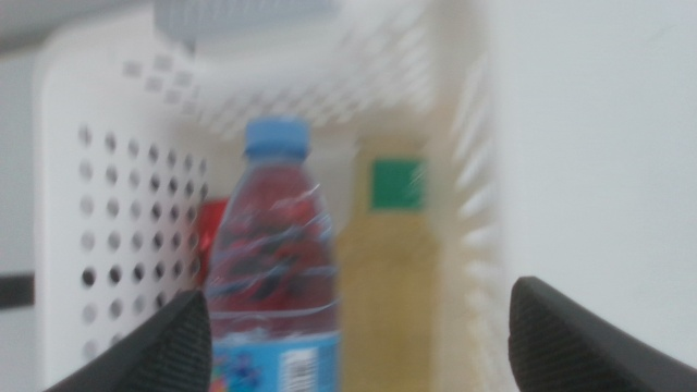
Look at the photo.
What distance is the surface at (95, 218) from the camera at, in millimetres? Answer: Approximately 230 mm.
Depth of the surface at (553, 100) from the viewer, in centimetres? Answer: Approximately 31.2 cm.
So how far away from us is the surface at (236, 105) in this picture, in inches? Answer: Approximately 11.5 in.
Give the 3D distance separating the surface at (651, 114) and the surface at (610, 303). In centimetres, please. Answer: Approximately 11.6 cm.
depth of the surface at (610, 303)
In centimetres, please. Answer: Approximately 28.9 cm.
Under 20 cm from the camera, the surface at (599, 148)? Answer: Nope.
